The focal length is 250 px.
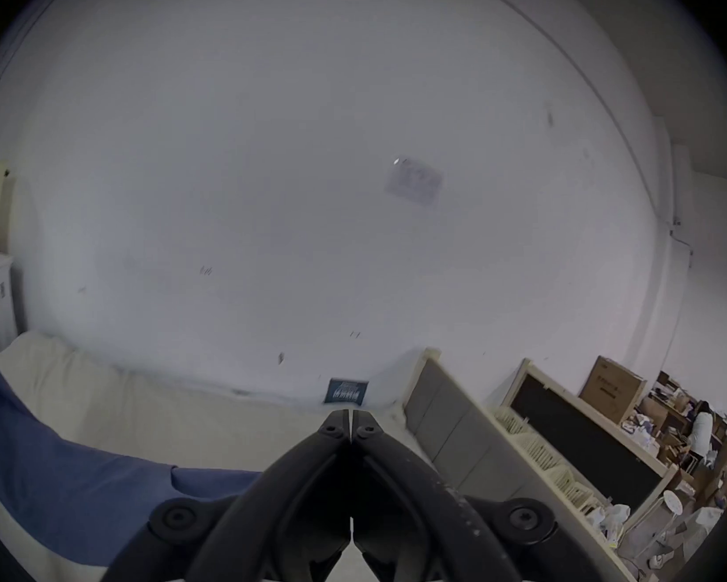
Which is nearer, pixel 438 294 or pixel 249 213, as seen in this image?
pixel 249 213

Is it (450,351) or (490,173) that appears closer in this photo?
(490,173)

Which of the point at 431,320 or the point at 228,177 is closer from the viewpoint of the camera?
the point at 228,177

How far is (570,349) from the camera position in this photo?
153.4 centimetres

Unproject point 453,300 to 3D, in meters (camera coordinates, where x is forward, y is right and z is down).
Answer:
(1.074, 0.404, 0.040)

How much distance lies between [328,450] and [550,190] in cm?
157.9

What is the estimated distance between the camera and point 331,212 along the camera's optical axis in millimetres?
847

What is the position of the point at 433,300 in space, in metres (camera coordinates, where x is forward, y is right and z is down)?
(1.045, 0.298, 0.037)

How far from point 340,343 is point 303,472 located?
93.4 cm

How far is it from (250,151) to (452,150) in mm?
774

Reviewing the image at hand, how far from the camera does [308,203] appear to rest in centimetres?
81.9

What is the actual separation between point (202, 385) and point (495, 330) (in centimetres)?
140.8

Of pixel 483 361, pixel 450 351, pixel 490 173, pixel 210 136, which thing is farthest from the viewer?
pixel 483 361

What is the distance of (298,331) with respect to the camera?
0.920 meters

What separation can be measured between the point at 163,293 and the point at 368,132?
3.143 ft

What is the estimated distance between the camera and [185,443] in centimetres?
53.5

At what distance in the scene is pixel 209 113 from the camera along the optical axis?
0.630 meters

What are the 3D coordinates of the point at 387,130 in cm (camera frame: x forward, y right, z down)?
(81.3, 9.2, -59.8)

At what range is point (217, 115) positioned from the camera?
0.641m

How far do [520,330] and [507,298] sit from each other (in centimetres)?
26.1

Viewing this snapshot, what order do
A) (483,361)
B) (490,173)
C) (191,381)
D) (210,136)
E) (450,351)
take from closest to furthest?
(210,136) → (191,381) → (490,173) → (450,351) → (483,361)

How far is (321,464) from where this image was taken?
67 millimetres

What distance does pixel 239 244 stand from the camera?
78.8cm
